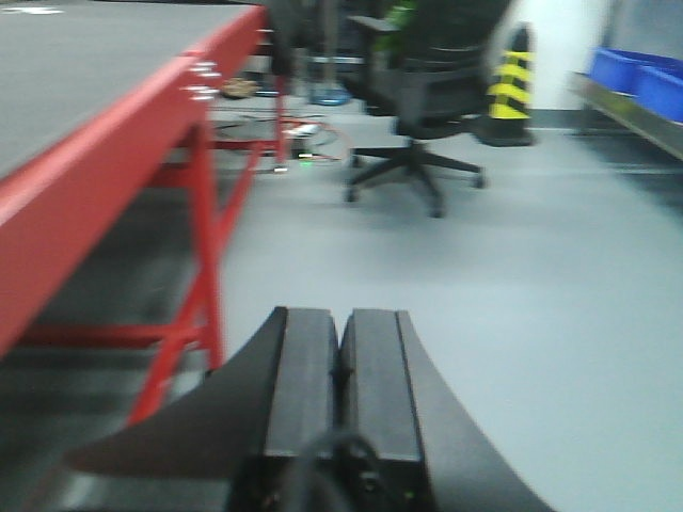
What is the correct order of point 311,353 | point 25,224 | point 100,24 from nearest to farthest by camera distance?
point 311,353, point 25,224, point 100,24

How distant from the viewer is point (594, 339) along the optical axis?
145.6cm

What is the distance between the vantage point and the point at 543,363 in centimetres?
136.9

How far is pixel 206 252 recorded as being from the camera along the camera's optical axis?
1.097 meters

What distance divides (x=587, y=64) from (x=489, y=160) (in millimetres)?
865

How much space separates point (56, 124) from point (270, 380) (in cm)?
59.6

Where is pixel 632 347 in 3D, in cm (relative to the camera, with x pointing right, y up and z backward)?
(79.6, -31.4, -143.7)

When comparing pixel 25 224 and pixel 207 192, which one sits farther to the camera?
pixel 207 192

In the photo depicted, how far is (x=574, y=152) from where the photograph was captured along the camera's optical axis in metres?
2.765

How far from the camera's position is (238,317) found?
4.918ft

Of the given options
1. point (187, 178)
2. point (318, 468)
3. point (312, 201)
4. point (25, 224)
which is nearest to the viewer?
point (318, 468)

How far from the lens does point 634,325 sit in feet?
4.972

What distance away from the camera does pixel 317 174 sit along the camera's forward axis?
8.023 ft

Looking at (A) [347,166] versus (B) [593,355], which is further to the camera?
(A) [347,166]

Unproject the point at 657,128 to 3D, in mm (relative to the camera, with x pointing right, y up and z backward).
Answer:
(1278, 394, -2131)

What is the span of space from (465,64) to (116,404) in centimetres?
157.1

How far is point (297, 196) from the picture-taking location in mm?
2221

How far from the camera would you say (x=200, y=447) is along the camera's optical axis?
7.3 centimetres

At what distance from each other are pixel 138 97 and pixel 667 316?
1.546m

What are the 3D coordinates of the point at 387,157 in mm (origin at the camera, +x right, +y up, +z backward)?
(251, 320, -2383)

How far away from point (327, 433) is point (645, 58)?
3134 millimetres

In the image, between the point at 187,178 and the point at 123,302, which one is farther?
the point at 123,302

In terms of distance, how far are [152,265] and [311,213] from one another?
0.643 metres
